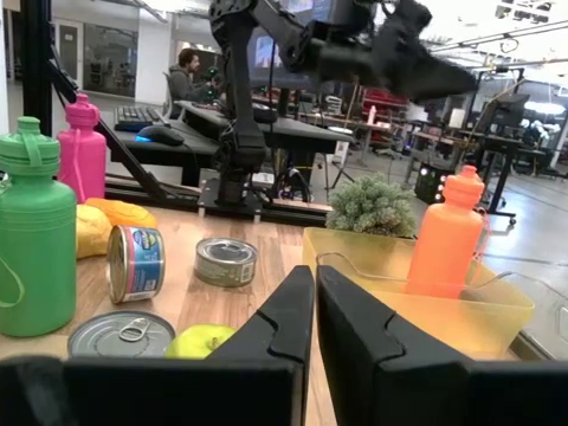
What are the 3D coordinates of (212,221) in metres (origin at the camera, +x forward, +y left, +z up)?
(0.723, 0.135, -0.017)

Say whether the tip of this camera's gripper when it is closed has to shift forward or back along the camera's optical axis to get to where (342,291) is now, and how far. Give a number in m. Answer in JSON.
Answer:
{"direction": "back", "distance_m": 0.023}

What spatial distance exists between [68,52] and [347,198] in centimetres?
523.6

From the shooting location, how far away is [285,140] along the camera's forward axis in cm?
119.4

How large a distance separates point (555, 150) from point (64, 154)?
20.459 ft

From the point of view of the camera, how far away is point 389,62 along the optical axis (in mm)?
434

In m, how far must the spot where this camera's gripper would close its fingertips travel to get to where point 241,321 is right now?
0.35

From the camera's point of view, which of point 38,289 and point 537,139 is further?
point 537,139

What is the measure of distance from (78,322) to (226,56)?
0.53 m

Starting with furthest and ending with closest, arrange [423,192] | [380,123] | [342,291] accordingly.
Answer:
[380,123]
[423,192]
[342,291]

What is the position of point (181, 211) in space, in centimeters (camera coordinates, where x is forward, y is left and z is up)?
(75.1, 20.0, 0.3)

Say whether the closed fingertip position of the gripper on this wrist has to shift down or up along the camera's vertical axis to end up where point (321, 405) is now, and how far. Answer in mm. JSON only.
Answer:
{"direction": "down", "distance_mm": 150}

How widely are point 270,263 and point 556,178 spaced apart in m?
6.71

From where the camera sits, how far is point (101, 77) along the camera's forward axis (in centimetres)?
478.6

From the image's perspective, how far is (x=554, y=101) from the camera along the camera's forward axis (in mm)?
5213

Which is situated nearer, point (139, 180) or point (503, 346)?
point (503, 346)

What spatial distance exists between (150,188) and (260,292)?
0.36m

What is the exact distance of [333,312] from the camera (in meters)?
0.08

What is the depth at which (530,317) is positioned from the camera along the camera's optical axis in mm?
447

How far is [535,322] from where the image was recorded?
0.45 metres

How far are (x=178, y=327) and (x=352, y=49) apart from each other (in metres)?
0.41

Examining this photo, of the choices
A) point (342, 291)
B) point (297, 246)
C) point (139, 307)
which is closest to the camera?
point (342, 291)

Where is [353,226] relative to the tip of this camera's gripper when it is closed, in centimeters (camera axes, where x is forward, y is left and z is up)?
(48.0, -9.6, -0.2)

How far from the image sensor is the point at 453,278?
525mm

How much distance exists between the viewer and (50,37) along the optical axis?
64.8 cm

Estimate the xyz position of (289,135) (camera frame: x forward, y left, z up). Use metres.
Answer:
(1.189, -0.016, 0.238)

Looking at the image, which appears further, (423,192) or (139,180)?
(423,192)
